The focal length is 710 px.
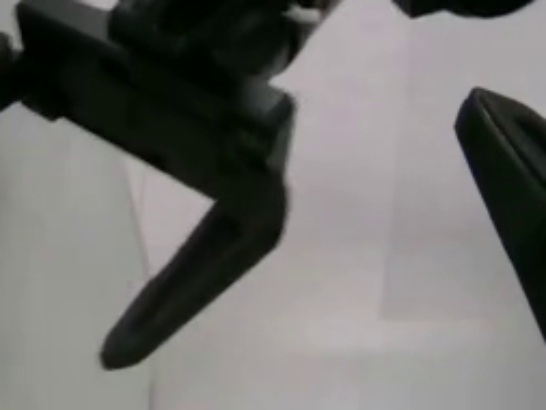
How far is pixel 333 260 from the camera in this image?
0.97m

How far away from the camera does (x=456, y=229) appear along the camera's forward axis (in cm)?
100.5

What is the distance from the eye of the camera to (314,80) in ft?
3.95

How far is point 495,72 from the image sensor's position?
1233mm

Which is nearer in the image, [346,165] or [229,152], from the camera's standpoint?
[229,152]

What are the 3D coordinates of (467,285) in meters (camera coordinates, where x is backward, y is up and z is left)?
(-0.944, -0.098, -0.235)

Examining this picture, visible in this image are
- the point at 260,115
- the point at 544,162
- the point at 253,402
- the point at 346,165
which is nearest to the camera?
the point at 544,162

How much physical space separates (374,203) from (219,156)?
2.668 ft

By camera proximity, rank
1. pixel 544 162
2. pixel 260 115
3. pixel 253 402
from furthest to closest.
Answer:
pixel 253 402
pixel 260 115
pixel 544 162

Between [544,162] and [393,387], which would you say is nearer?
[544,162]

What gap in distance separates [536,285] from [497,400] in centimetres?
79.1

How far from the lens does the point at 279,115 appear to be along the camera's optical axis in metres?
0.22

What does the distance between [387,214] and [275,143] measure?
2.668 feet

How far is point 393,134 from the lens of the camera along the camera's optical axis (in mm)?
1125

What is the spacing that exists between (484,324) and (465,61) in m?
0.52

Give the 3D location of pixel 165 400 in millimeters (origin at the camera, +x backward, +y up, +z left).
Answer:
(-847, -232, 131)

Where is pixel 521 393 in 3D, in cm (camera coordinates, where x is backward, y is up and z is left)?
(-85.7, -20.7, -26.8)

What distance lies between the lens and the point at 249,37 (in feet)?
0.77

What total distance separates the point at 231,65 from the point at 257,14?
0.02 meters

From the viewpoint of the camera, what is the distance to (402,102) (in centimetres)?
117.6

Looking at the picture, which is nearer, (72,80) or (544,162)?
(544,162)

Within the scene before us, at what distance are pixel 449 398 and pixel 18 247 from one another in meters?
0.59

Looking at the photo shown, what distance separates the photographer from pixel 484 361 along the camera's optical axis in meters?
0.88
